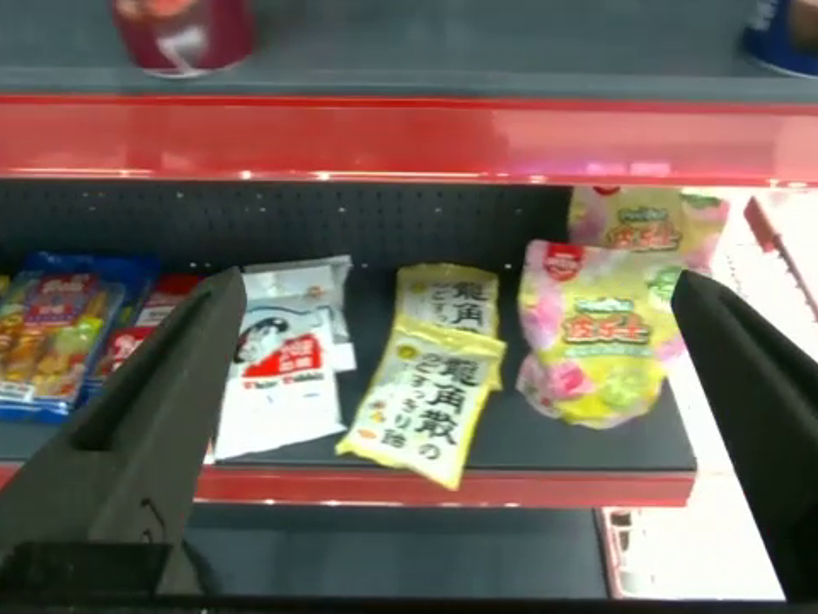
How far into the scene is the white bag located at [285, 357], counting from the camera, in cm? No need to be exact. 63
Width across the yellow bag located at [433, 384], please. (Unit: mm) 123
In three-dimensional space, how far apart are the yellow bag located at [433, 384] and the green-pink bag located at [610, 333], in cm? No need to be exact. 20
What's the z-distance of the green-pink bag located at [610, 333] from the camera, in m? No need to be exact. 0.55
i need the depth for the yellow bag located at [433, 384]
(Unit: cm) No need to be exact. 63
